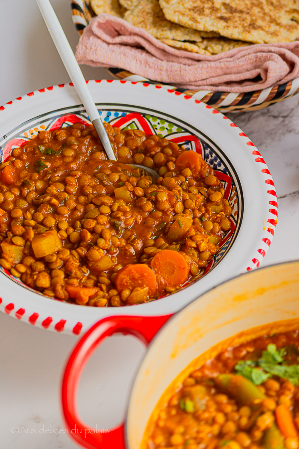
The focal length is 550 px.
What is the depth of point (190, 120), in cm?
46.4
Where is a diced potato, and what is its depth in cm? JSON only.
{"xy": [46, 244], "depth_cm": 39.5}
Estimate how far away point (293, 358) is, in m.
0.322
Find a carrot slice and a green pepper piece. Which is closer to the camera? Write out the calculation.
Carrot slice: at (136, 278), depth: about 38.6 cm
Green pepper piece: at (240, 389), depth: about 30.2 cm
Comparison: 30.2 < 38.6
Closer: green pepper piece
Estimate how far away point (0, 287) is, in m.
0.364
